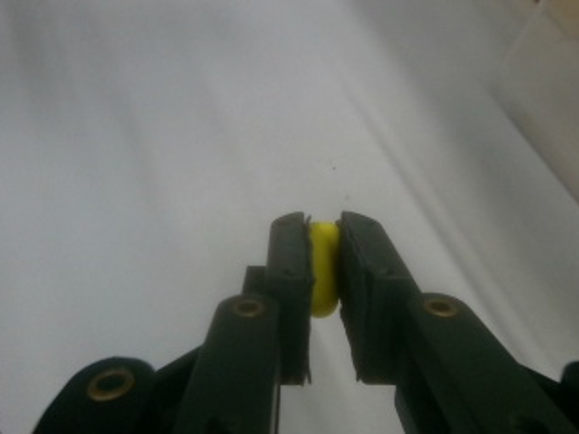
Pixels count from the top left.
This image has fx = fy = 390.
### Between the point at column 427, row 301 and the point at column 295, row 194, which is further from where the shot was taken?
point at column 295, row 194

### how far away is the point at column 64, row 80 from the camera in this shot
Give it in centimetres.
18.3

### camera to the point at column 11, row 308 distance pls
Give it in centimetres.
14.3

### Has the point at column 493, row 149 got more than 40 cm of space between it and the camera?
no

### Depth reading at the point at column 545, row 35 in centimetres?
19.1

